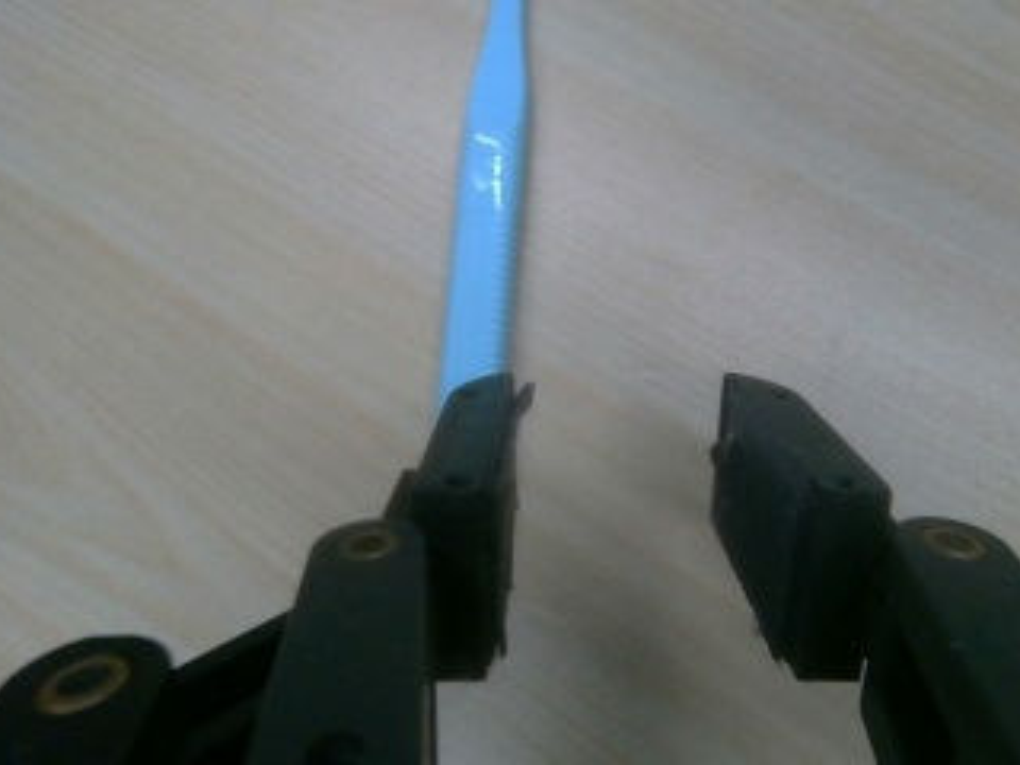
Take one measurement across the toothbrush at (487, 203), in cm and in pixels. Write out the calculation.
Real size ≈ 1.3 cm
Edges: (458, 201), (522, 207)
Size in pixels = sqrt((522 - 458)^2 + (207 - 201)^2) = 64 px
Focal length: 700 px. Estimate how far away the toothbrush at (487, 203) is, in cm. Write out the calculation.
Distance from the camera = focal length * real size / size in pixels = 700 * 1.3 / 64 = 14.2 cm
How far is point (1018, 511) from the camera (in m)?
0.126
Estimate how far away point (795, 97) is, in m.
0.139
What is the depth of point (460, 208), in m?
0.138
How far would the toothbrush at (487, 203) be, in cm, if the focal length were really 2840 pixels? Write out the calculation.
Distance from the camera = focal length * real size / size in pixels = 2840 * 1.3 / 64 = 57.7 cm
